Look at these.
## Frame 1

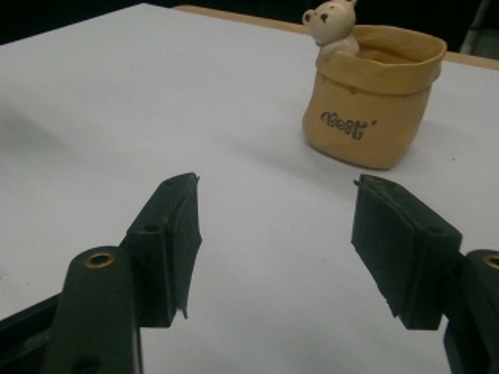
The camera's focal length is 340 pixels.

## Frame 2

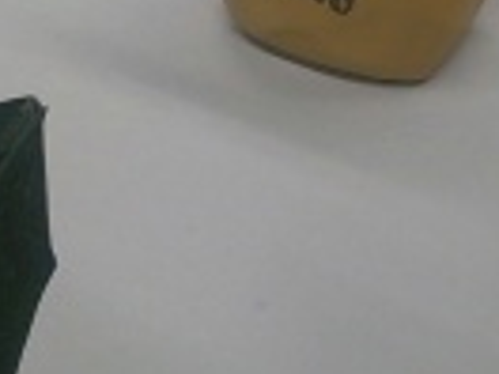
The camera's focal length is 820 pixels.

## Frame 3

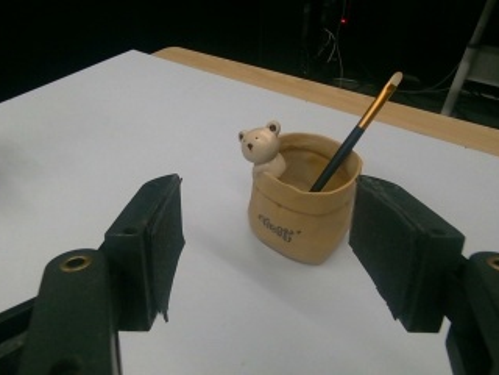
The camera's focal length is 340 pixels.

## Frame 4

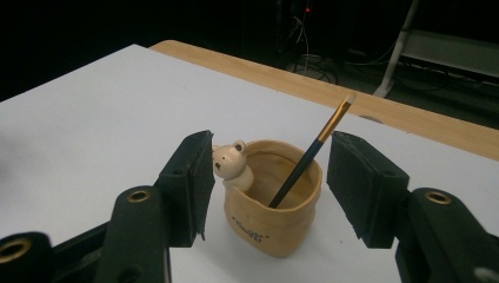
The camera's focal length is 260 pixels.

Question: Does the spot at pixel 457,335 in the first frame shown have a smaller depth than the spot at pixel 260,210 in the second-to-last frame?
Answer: Yes.

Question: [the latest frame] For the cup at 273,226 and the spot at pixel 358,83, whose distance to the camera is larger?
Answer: The spot at pixel 358,83.

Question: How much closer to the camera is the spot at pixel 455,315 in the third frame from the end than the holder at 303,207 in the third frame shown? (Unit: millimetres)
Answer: 40 mm.

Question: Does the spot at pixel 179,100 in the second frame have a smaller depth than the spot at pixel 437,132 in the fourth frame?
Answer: Yes.

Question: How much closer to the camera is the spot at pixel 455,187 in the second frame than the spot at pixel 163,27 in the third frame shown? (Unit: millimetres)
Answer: 1064 mm.

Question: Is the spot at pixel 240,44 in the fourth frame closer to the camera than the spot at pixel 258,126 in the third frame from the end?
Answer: No.

